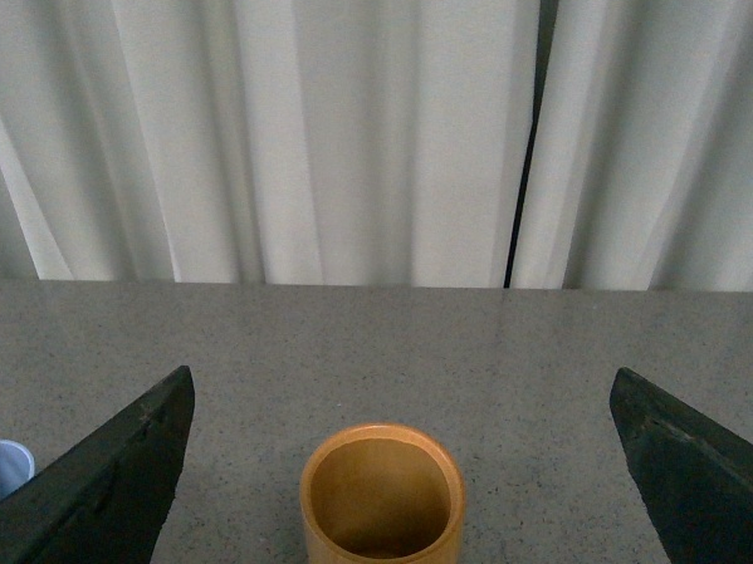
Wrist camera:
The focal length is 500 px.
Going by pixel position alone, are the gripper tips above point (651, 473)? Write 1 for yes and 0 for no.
1
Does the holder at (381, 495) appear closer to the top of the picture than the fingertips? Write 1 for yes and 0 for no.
0
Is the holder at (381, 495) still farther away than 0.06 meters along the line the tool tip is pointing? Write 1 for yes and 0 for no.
1
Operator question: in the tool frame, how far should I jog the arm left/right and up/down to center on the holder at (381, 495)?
right by 0.010 meters, down by 0.200 meters
